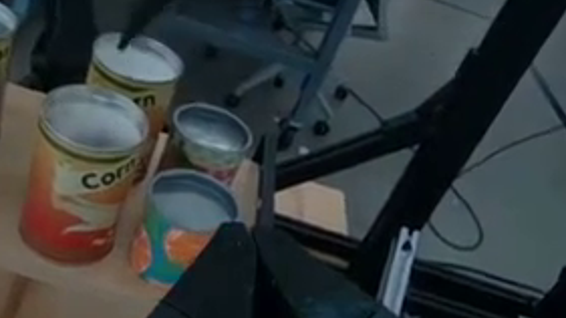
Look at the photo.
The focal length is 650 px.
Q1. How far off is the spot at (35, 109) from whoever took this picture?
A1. Roughly 1.7 ft.

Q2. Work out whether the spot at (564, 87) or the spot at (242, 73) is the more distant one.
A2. The spot at (564, 87) is farther.

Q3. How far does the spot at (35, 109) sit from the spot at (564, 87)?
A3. Close to 13.7 ft.

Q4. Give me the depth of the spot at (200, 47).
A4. I'd say 9.5 ft.

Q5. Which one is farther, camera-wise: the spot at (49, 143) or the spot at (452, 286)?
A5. The spot at (452, 286), it's more distant.

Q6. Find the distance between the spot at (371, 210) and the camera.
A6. Around 7.9 ft.

